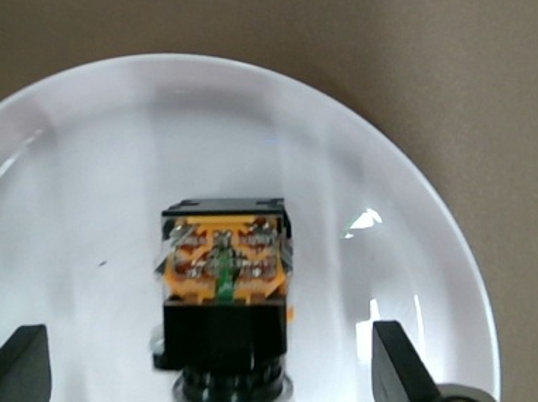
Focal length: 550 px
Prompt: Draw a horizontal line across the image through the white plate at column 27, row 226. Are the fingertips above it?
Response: No.

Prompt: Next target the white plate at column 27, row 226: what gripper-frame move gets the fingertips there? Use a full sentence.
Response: My fingers reach the white plate at column 27, row 226 once I move 2.3 inches to the left, 1.1 inches up and 0.5 inches forward.

